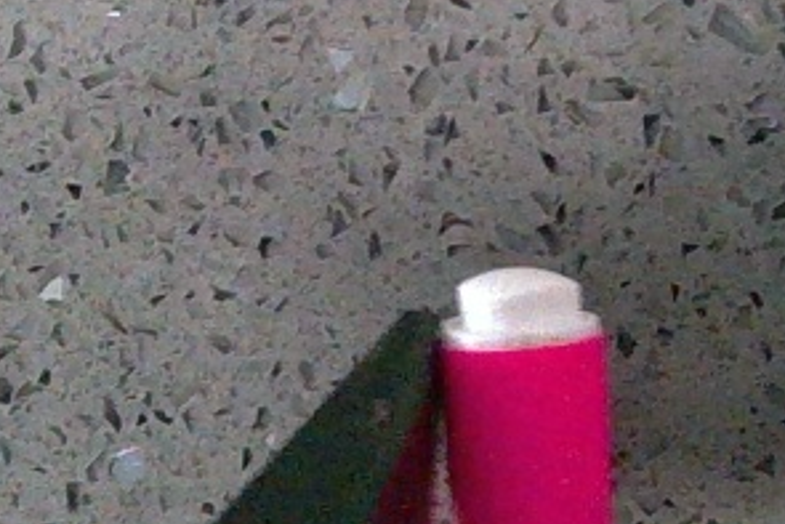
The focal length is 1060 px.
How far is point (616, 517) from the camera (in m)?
0.108
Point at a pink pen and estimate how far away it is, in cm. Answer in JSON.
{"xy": [522, 349], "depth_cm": 8.8}
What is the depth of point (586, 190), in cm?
11.0
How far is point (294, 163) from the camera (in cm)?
11.3
